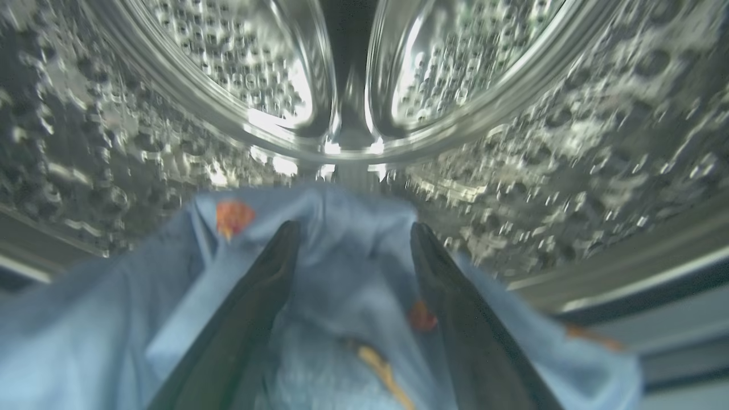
1. camera to the spot at x=668, y=358 distance pls
In inches, please.
7.3 inches
2. what is distance of the spot at x=674, y=258 to the camera
In inches, please.
7.5 inches
